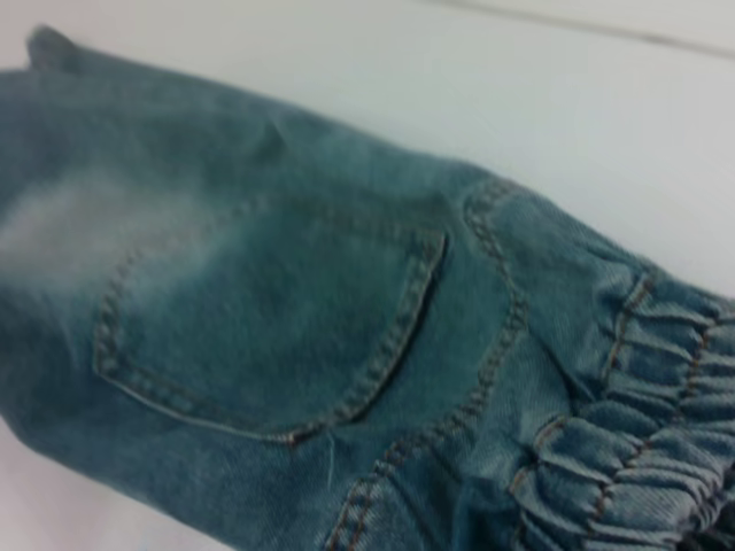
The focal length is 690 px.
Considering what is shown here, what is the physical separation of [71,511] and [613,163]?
27.2 cm

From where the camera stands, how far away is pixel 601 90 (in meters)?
0.326

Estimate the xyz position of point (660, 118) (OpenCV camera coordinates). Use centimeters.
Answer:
(12.5, -6.9, 30.8)

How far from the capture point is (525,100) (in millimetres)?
336

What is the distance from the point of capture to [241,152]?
1.101ft

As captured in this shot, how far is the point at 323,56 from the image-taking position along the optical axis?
398 millimetres

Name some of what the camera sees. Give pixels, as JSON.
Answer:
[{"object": "waist", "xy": [620, 459]}, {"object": "pocket", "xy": [265, 333]}]

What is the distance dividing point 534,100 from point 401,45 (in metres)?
0.090

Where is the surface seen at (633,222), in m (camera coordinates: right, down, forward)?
(0.105, -0.022, 0.286)

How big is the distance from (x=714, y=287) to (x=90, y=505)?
0.262 m

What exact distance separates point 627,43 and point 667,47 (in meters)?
0.019

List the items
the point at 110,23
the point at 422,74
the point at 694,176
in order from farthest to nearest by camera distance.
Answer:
the point at 110,23, the point at 422,74, the point at 694,176

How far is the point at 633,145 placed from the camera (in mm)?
305

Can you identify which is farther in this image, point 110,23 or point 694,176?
point 110,23

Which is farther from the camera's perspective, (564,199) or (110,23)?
(110,23)

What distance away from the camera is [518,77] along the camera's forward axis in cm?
34.5

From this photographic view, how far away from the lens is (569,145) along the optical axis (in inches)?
12.41

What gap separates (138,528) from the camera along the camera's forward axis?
27.8 cm
